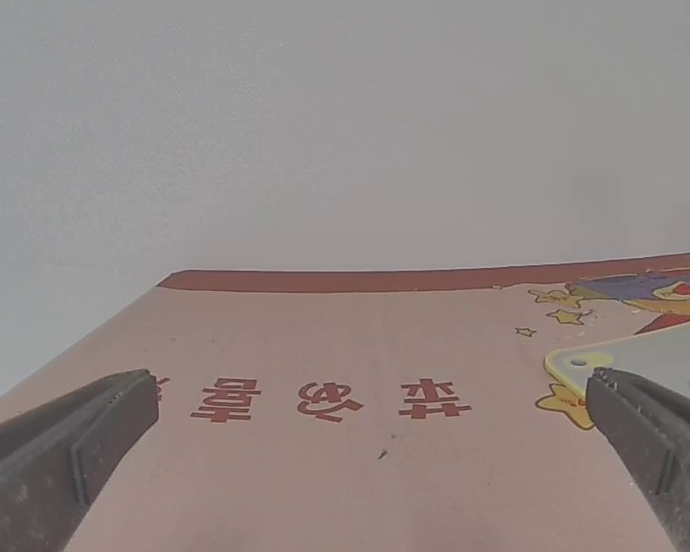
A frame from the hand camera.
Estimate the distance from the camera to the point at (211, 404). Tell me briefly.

That's 33.2 cm.

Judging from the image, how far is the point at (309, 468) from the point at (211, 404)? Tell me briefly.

That's roughly 9.9 cm.

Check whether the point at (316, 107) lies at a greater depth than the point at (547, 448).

yep

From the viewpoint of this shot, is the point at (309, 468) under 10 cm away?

nope

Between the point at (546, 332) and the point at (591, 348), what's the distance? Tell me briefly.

About 5.4 cm.

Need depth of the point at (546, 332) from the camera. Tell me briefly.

Depth: 43.5 cm.

